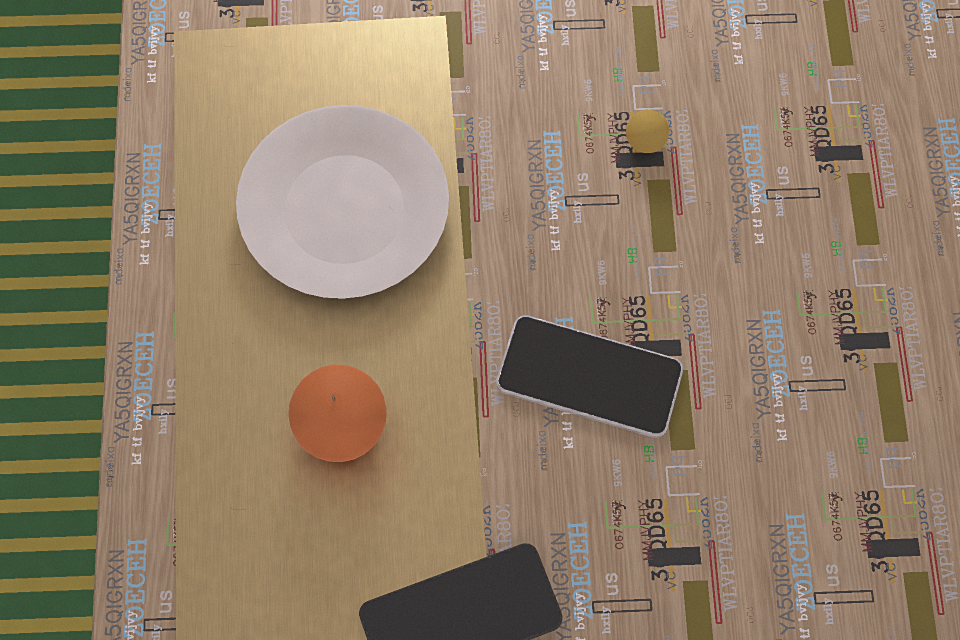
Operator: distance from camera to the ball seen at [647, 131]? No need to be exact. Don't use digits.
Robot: one hundred thirty-six centimetres
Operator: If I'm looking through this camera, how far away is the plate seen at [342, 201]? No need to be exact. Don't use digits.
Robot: one hundred thirty-seven centimetres
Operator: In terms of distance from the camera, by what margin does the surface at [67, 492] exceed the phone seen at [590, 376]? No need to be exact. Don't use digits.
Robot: eighty-four centimetres
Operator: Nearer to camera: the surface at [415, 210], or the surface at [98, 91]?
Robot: the surface at [415, 210]
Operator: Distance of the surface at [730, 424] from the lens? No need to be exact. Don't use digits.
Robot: one hundred thirty-one centimetres
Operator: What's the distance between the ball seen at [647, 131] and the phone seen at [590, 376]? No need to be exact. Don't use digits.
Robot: twenty-three centimetres
